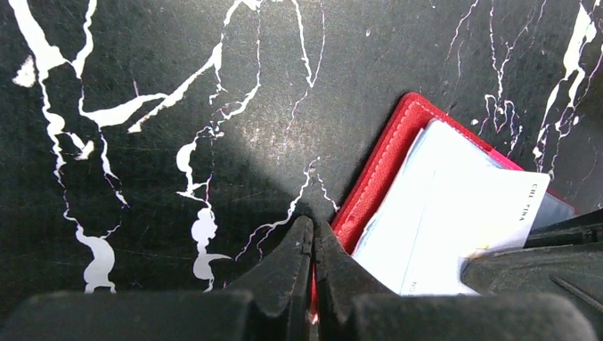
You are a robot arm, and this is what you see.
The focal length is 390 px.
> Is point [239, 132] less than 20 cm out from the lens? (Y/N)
Y.
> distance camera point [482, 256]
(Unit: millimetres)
167 mm.
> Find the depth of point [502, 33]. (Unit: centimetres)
15.4 cm.
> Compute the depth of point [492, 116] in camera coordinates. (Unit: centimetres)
16.8 cm.
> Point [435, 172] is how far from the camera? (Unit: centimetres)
15.2 cm.
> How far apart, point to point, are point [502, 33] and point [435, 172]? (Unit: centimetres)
6.4 cm.
